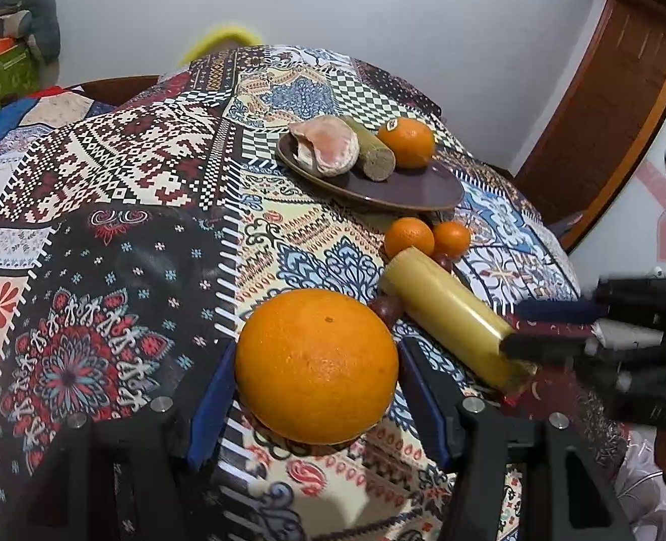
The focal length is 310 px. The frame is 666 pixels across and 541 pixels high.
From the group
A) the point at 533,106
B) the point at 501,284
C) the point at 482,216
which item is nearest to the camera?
the point at 501,284

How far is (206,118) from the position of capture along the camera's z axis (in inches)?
11.31

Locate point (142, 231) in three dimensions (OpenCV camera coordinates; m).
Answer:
(-0.115, -0.023, 0.160)

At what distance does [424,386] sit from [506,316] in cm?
16.4

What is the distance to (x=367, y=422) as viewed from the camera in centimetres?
9.7

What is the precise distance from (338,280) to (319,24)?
143.9 cm

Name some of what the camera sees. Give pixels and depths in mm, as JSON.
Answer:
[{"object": "brown plate", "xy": [419, 192], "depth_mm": 301}, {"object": "peeled pomelo", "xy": [326, 146], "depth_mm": 246}]

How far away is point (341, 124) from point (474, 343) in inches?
8.57

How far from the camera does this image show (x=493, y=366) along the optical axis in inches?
5.79

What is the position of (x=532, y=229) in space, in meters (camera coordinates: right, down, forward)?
(0.284, -0.057, 0.373)

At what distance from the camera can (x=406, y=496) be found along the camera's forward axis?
4.07 inches

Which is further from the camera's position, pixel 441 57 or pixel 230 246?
pixel 441 57

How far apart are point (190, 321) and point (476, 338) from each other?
0.15m

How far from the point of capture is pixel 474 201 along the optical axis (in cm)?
33.5

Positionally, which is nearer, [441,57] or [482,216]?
[482,216]

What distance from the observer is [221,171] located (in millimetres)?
225

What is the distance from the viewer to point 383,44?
122.0 cm

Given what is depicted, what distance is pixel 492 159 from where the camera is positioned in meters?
2.00
